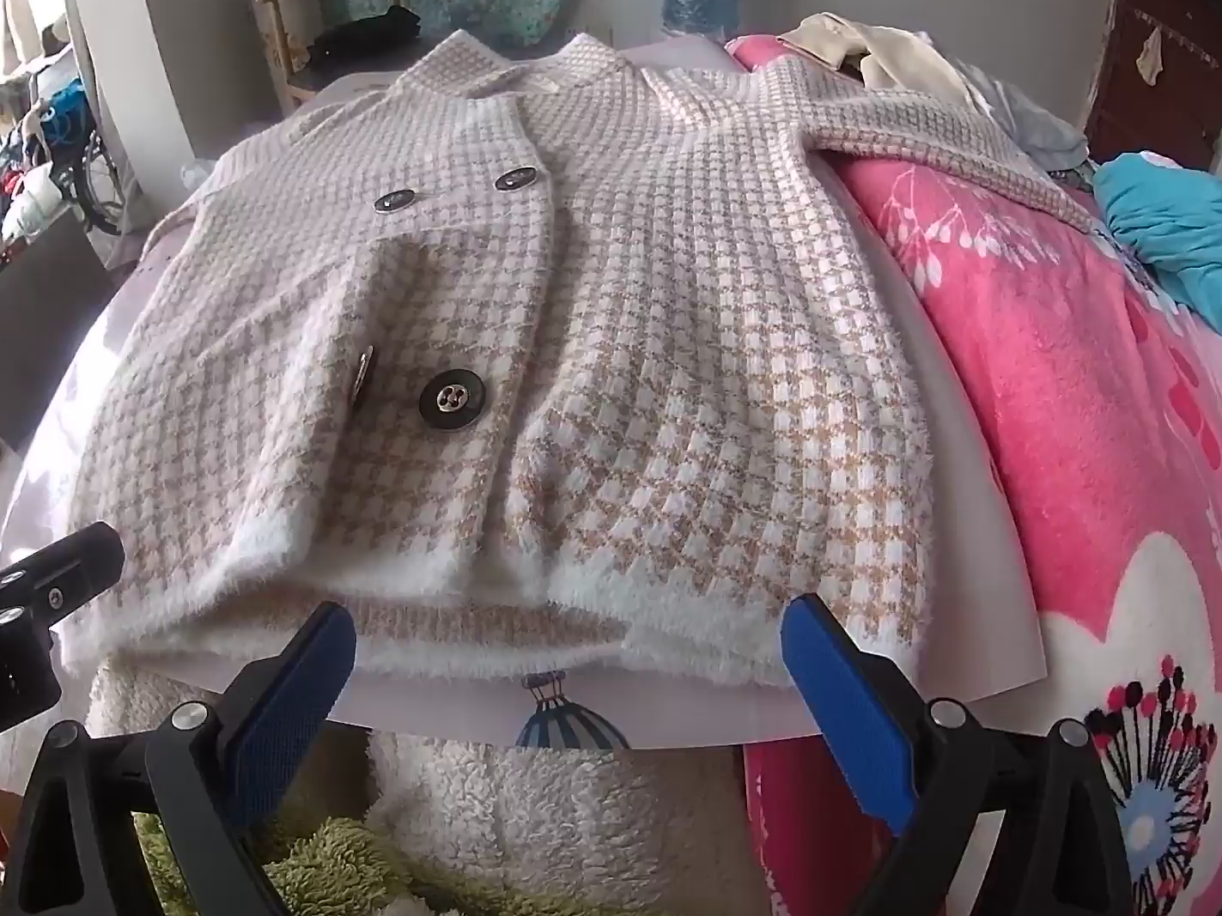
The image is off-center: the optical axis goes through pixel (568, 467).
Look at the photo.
[request] Determine the vector, in centimeters, from the camera's origin to the dark round button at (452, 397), with components along x forward, y left, z up.
[reply] (20.1, 4.3, 2.4)
